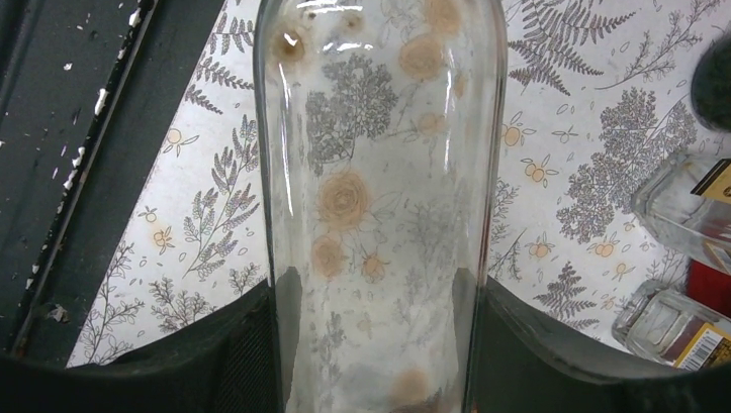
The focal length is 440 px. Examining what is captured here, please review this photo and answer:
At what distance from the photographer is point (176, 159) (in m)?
0.26

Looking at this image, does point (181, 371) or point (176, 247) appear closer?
point (181, 371)

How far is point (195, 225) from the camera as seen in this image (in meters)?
0.28

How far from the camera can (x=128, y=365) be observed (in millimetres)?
68

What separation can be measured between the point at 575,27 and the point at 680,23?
0.276ft

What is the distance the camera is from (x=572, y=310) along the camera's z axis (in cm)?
35.2

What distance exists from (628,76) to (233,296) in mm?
315

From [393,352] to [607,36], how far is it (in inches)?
11.22

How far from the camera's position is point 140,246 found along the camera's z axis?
0.27m

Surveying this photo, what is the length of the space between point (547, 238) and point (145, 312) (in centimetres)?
28.9

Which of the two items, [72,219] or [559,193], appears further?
[559,193]

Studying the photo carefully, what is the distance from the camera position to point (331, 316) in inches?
4.32

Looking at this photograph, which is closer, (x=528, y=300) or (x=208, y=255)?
(x=208, y=255)

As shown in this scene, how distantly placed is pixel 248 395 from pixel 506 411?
0.174ft

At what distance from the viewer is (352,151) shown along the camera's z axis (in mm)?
100

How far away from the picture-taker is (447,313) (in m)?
0.11

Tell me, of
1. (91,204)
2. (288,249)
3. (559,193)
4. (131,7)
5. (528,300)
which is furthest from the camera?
(528,300)

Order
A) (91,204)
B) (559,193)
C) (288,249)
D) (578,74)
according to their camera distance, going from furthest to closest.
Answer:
(559,193) > (578,74) > (91,204) > (288,249)

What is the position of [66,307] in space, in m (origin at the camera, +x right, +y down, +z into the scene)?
(-0.189, 0.064, 0.279)

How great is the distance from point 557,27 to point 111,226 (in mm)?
309

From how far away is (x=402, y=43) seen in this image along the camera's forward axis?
0.10m

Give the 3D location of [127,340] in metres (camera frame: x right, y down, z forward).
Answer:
(-0.156, 0.088, 0.288)

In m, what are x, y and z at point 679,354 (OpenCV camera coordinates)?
(0.231, 0.109, 0.305)
